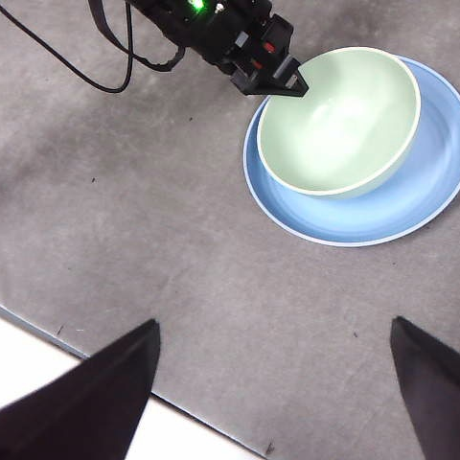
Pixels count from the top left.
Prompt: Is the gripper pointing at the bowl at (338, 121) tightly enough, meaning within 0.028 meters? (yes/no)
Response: no

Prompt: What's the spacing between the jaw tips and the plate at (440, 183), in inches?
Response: 11 inches

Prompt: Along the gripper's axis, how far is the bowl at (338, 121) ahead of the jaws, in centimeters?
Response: 32 centimeters

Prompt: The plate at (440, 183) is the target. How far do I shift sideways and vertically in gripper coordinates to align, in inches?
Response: 6 inches right; 1 inch down

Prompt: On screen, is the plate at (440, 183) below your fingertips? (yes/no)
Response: no

